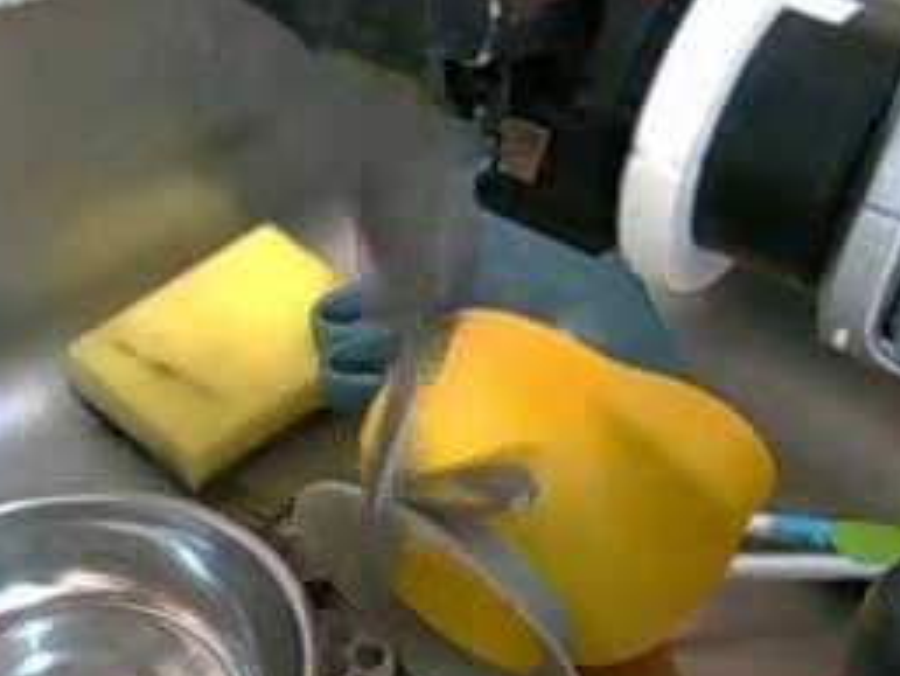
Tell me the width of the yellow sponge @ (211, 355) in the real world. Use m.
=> 0.09 meters
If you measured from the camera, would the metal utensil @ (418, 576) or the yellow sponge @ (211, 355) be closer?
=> the metal utensil
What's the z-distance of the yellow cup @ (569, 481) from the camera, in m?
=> 0.34 meters
